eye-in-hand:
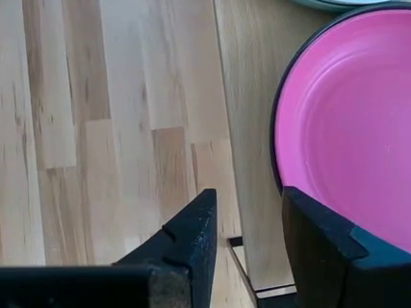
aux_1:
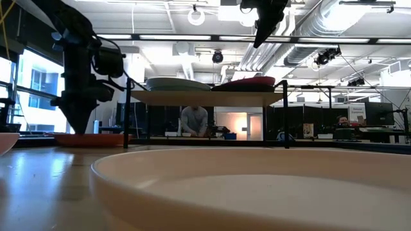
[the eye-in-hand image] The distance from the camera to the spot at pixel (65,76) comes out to 37.1 cm.
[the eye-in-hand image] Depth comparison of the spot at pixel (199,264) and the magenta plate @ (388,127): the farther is the magenta plate @ (388,127).
